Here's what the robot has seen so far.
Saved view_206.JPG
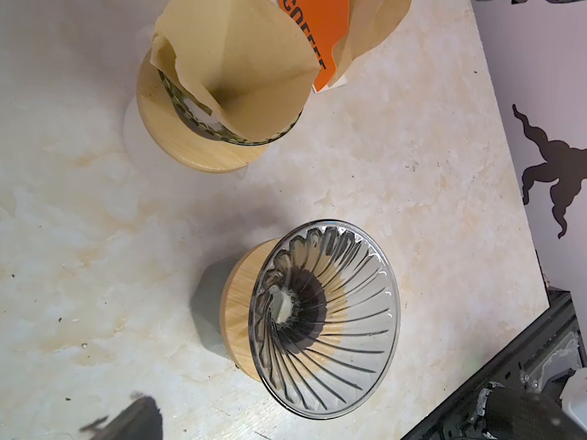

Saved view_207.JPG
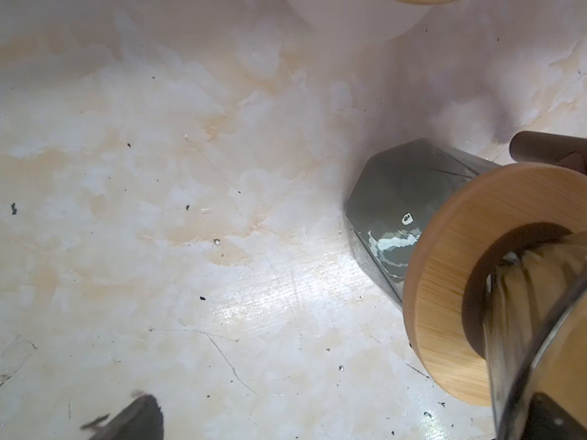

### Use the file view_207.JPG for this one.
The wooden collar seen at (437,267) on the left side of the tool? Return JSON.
{"estimate": false}

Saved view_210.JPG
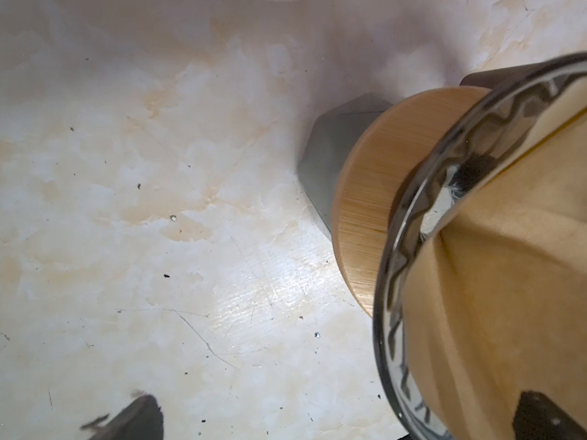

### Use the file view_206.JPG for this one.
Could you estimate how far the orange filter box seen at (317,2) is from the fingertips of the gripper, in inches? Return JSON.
{"estimate_in": 15.8}

